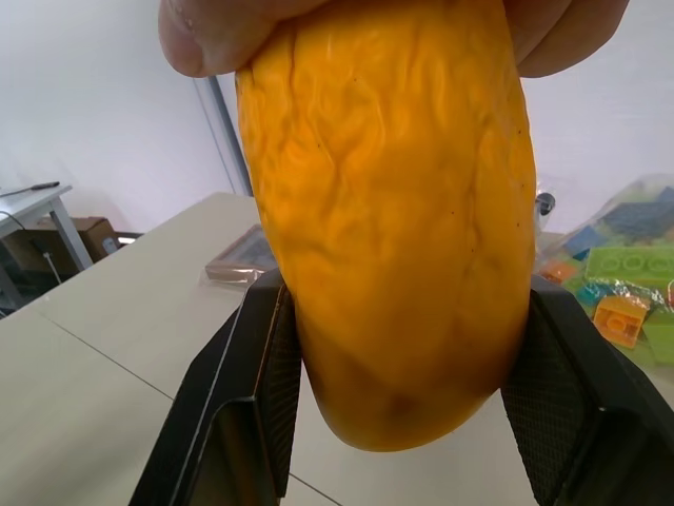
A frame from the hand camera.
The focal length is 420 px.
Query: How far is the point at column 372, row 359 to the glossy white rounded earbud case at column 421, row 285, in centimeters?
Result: I can't see the glossy white rounded earbud case here.
